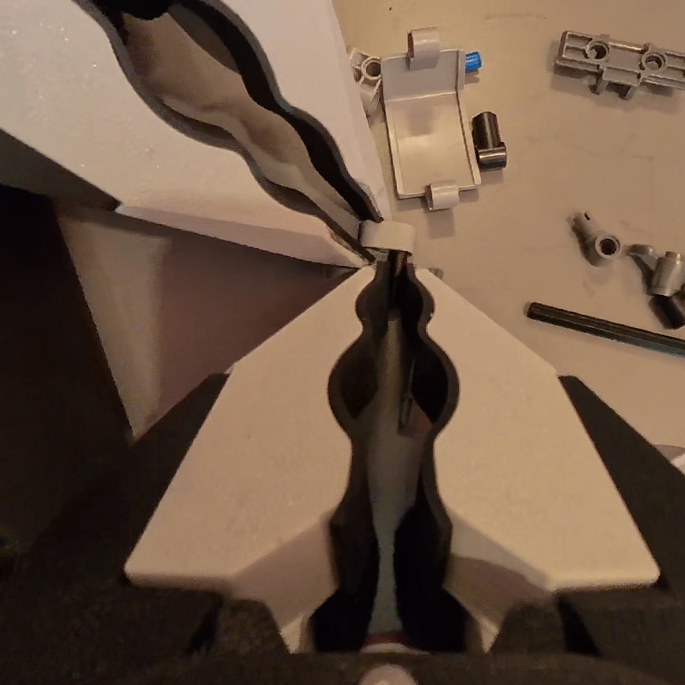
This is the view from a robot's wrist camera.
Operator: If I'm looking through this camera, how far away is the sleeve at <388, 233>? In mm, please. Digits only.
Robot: 149
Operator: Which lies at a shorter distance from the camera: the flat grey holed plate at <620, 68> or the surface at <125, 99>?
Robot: surface at <125, 99>
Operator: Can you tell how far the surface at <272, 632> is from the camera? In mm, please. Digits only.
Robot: 60
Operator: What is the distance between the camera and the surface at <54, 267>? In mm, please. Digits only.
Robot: 157
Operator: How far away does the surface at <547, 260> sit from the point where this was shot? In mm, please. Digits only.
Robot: 151
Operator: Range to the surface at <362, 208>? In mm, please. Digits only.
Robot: 142
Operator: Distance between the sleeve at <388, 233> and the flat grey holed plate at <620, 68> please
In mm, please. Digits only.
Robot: 83
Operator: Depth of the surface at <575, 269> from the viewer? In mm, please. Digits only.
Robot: 149
